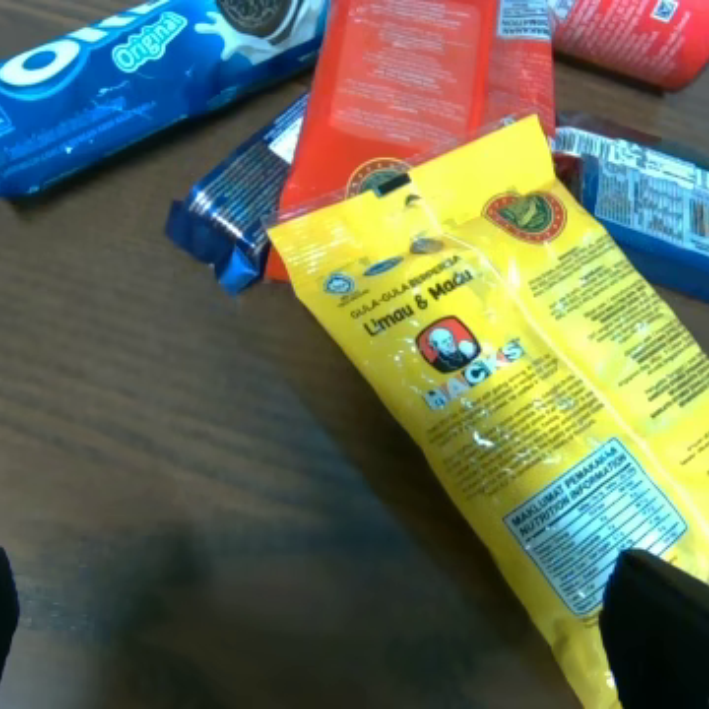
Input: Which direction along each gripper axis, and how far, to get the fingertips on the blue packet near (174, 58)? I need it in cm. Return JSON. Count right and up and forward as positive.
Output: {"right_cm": -4.5, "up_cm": 6.8, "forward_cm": 17.8}
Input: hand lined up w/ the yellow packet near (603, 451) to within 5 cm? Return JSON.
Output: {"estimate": false}
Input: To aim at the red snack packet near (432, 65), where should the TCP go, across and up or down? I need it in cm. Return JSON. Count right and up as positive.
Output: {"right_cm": 4.7, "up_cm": 6.5}
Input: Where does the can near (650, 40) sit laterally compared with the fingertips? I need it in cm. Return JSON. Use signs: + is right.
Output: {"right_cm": 15.1}
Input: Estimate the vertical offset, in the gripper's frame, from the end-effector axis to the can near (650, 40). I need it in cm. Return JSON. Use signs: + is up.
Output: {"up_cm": 7.4}
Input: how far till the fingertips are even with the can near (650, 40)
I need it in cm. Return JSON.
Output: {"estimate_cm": 23.8}
